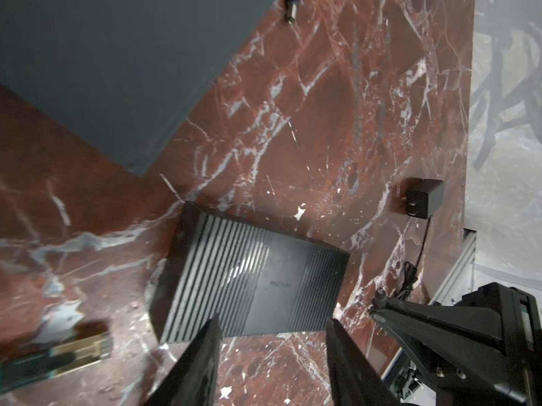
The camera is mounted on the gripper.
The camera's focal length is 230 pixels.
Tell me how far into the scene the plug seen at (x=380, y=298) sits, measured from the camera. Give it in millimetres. 185 mm.
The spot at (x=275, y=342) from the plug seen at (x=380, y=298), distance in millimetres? 96 mm.
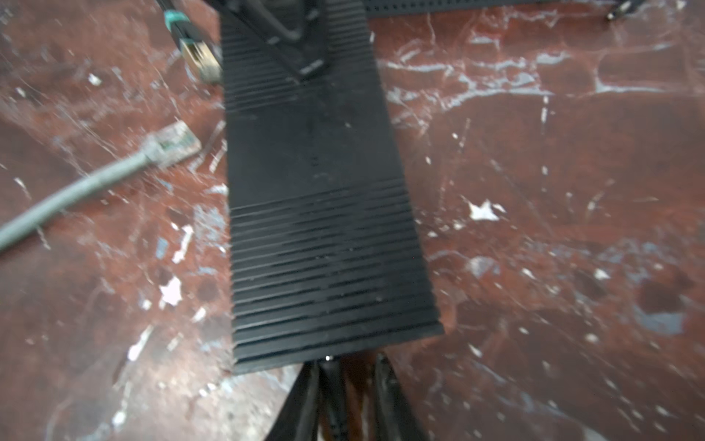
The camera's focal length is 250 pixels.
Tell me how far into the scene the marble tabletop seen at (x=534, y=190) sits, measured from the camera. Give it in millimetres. 114 mm.
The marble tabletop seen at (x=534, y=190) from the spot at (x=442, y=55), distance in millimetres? 82 mm.
